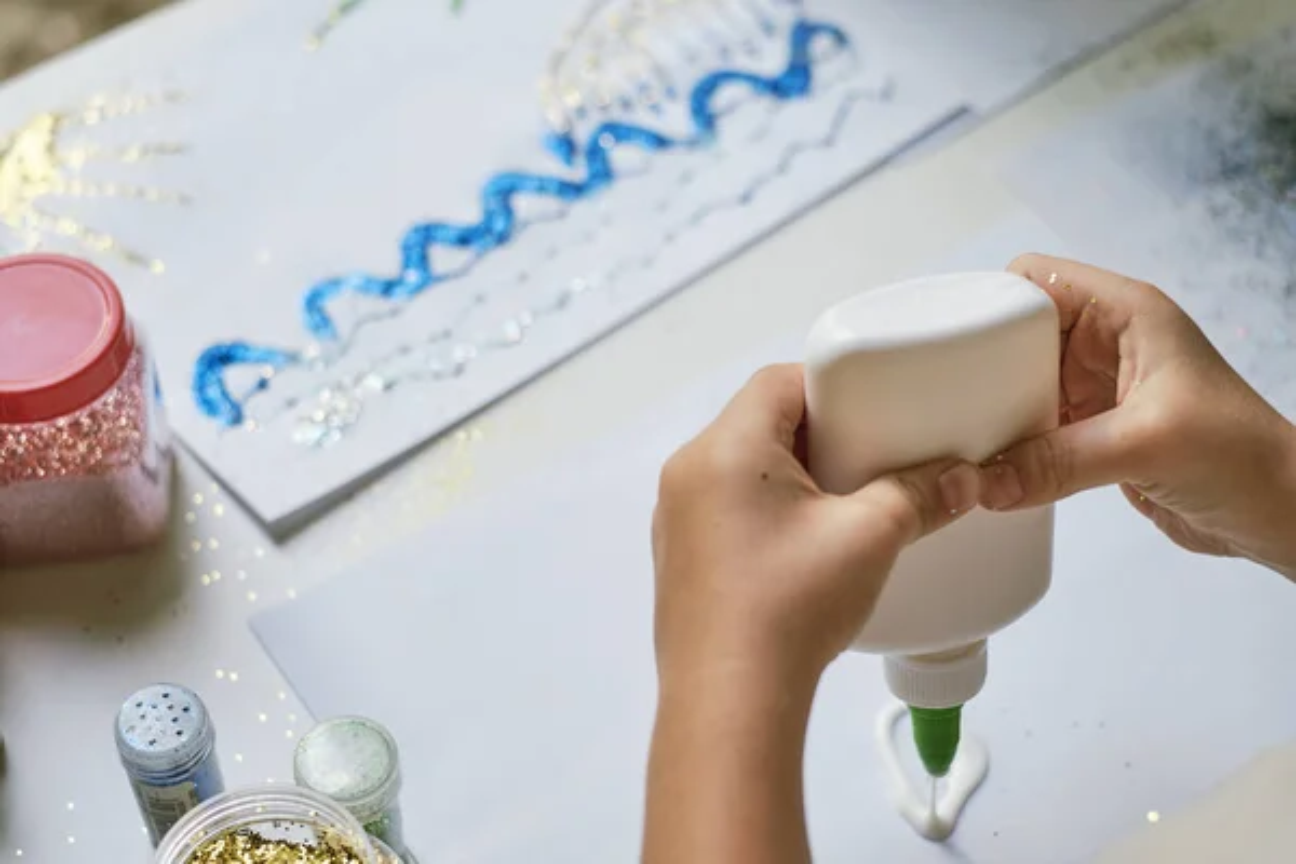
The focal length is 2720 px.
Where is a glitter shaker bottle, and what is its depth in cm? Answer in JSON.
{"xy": [167, 754], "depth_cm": 73.8}
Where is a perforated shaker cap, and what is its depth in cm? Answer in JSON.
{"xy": [351, 765], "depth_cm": 75.4}
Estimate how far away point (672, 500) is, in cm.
66.4
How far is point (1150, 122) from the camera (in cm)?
93.7
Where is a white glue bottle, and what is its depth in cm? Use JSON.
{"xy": [927, 415], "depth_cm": 65.9}
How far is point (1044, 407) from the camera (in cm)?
67.3
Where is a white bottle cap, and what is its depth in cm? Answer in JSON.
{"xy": [938, 677], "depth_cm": 71.2}
